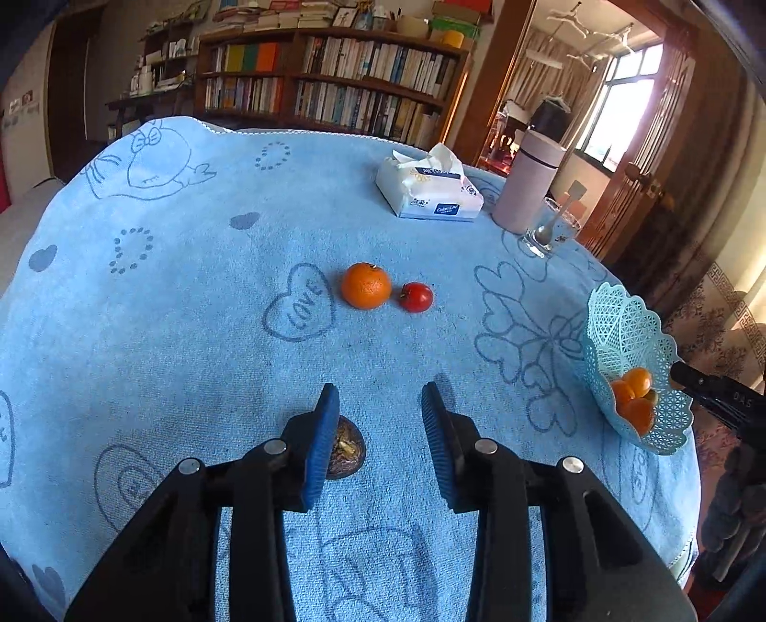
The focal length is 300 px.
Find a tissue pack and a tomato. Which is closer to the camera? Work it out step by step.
Tissue pack: pixel (429, 194), depth ≈ 33.0 cm
Tomato: pixel (415, 297), depth ≈ 24.1 cm
Depths: 24.1 < 33.0
Closer to the camera: tomato
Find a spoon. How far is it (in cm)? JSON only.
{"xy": [543, 234], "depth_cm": 37.5}
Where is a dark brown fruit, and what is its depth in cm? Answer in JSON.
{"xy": [346, 452], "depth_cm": 12.3}
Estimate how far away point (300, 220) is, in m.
0.29
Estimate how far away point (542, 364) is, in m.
0.25
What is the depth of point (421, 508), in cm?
14.9
